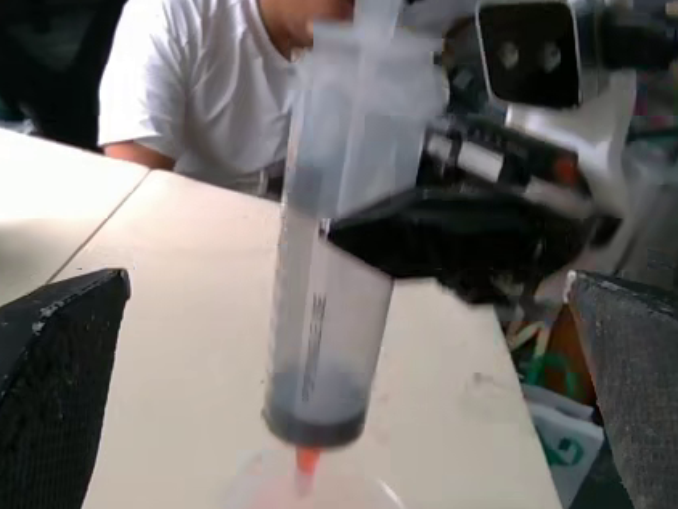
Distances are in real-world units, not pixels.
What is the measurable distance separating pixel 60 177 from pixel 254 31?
403 mm

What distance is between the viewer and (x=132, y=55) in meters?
0.849

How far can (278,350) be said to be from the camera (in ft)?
0.723

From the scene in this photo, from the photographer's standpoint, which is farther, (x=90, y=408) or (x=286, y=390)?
(x=286, y=390)

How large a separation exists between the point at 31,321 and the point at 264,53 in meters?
0.902

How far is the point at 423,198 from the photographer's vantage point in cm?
18.6

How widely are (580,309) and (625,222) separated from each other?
0.170m

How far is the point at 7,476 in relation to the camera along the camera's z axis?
60 millimetres

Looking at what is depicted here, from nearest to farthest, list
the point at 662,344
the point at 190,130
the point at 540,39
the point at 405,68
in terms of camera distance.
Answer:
the point at 662,344, the point at 405,68, the point at 540,39, the point at 190,130

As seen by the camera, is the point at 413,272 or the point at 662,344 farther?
the point at 413,272

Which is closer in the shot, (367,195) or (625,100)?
(367,195)

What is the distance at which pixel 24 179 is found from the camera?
1.945 feet

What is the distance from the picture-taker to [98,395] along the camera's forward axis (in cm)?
8.5

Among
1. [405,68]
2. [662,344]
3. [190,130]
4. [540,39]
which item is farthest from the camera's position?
[190,130]

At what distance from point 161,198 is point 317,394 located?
18.74 inches

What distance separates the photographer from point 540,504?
0.416 meters

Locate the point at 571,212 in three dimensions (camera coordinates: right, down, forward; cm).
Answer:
(7.6, -1.4, 21.4)

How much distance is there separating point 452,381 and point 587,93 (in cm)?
32.6

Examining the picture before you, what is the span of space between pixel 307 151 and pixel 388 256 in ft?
0.126

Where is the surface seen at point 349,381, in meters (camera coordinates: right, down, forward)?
(0.003, 0.044, 0.221)

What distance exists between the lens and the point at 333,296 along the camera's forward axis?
19.9 cm

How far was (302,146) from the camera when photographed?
182 mm

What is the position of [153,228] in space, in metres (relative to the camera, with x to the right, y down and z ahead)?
(-0.175, -0.024, 0.584)
